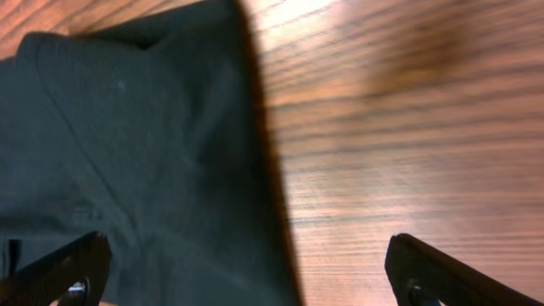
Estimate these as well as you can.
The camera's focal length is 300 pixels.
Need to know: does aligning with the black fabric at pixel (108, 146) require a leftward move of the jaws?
Yes
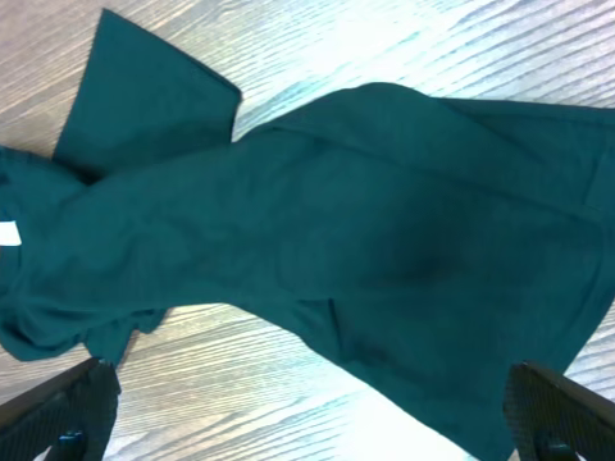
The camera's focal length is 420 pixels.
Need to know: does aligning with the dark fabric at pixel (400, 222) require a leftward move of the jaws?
No
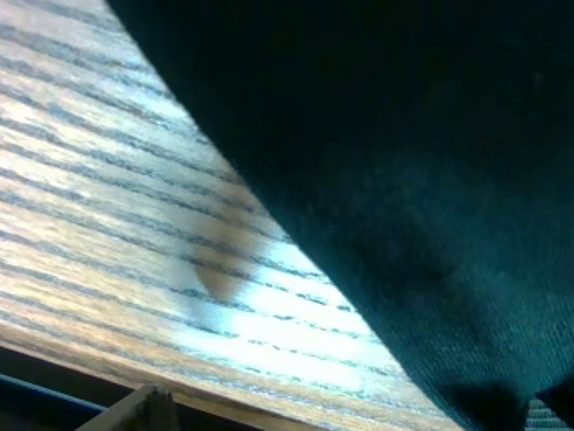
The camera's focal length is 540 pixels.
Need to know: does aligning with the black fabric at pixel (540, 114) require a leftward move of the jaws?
No
